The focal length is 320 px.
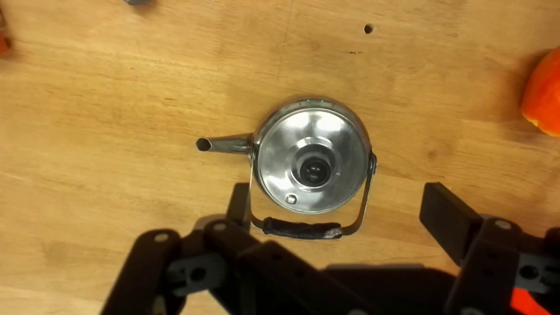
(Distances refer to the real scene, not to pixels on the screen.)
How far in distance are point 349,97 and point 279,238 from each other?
182mm

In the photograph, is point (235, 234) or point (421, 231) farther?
point (421, 231)

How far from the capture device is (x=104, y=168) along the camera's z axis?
36.1 centimetres

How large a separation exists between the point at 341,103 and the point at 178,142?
182 millimetres

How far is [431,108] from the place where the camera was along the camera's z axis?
34.0 centimetres

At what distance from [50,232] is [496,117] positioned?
523 millimetres

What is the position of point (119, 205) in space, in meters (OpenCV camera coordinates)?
(-0.187, 0.054, 0.373)

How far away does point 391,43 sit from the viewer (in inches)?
12.72

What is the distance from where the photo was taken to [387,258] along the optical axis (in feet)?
1.27

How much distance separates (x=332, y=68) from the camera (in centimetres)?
33.0

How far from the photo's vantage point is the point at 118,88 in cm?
33.7

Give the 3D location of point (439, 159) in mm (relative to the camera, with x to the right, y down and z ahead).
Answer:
(175, 1, 355)

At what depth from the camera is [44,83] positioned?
0.34 m

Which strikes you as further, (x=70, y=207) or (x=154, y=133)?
(x=70, y=207)

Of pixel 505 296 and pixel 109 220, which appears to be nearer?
pixel 505 296

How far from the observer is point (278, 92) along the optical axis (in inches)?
13.28

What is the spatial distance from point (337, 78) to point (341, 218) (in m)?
0.16
